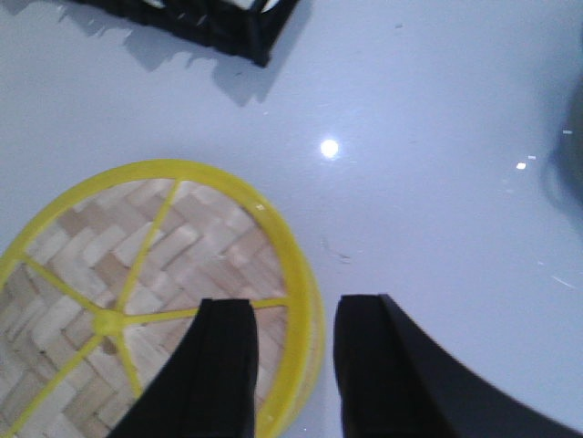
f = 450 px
camera range gap the spot at pixel (x=577, y=325) over the spot at pixel (x=393, y=387)	290 millimeters
the spot at pixel (x=239, y=70) z-depth	482 millimeters
3D distance between the spot at pixel (x=147, y=202) and the spot at pixel (x=268, y=155)	185 millimeters
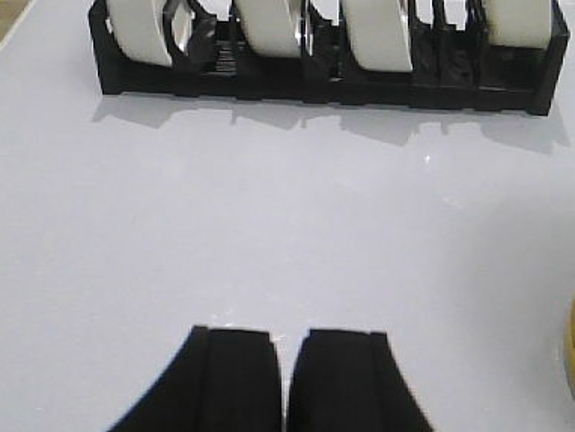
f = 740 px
camera range gap the spot at pixel (x=479, y=259) over the spot at pixel (x=529, y=402)	87 millimeters
the spot at pixel (x=193, y=179) z-depth	585 millimeters
3D distance between the spot at pixel (x=438, y=88) and the spot at pixel (x=270, y=187)	182 millimeters
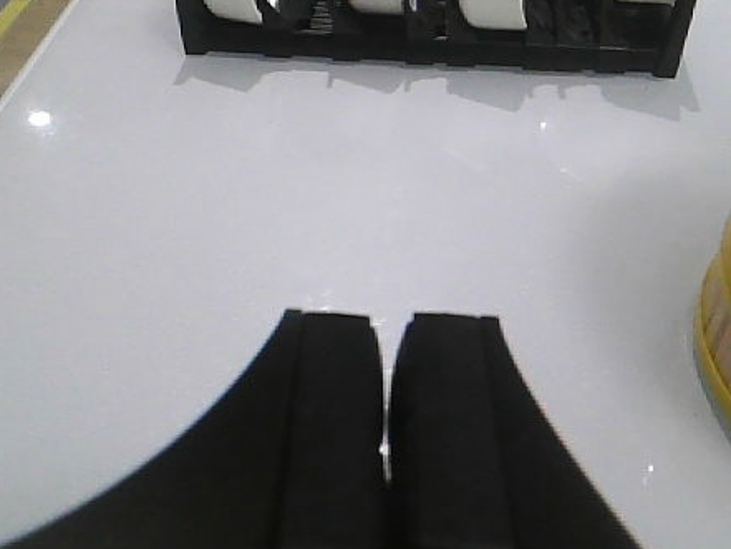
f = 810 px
the spot at pixel (x=322, y=63) z-depth	653 millimeters
3D distance between the spot at pixel (x=322, y=63) and the spot at pixel (x=392, y=45)	59 millimeters
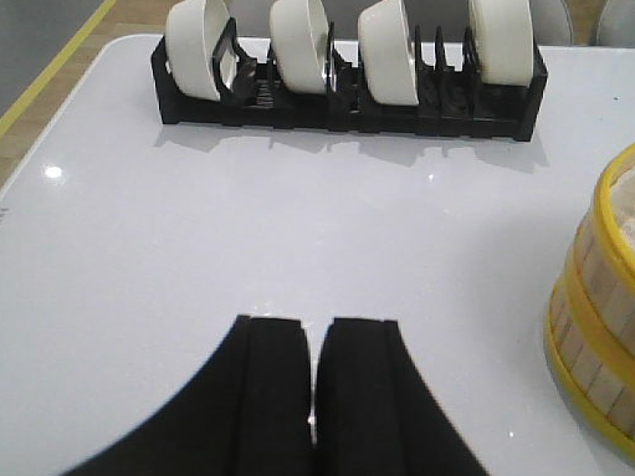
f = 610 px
the spot at pixel (x=441, y=438) z-depth	86 millimeters
3D distance between the spot at pixel (x=604, y=92) and the spot at pixel (x=577, y=301)	425 millimeters
